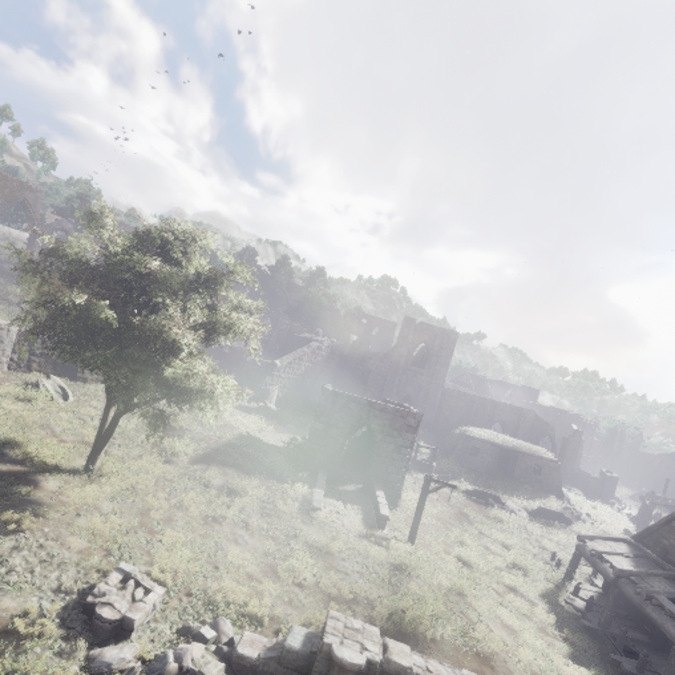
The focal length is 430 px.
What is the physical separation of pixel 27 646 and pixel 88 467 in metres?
7.94

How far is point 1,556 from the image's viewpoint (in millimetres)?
10329

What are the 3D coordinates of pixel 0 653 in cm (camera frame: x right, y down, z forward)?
(-657, 619, 803)

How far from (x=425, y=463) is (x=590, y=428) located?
5064cm

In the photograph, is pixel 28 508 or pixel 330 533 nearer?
pixel 28 508

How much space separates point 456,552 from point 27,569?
17996 millimetres

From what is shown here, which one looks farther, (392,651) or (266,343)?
(266,343)

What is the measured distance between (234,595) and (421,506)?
10.6 m

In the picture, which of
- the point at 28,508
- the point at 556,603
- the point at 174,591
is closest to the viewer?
the point at 174,591

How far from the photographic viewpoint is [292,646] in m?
9.08

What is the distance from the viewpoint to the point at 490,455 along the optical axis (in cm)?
3632

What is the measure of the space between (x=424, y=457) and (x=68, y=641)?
99.6ft

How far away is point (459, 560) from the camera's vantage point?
2042cm

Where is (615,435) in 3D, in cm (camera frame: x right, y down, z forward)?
(5241, 1874, 7869)

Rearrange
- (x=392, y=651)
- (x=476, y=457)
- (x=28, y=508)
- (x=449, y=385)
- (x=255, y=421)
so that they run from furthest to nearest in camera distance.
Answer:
(x=449, y=385)
(x=476, y=457)
(x=255, y=421)
(x=28, y=508)
(x=392, y=651)

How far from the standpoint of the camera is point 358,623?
9.82 meters

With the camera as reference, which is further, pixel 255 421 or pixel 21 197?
pixel 21 197

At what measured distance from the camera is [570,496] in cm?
3633

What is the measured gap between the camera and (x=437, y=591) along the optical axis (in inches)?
594

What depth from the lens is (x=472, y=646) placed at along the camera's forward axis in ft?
42.1

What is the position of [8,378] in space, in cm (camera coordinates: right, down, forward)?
(-1666, 217, 2160)

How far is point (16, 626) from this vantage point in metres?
8.67

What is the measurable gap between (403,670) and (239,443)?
1563cm
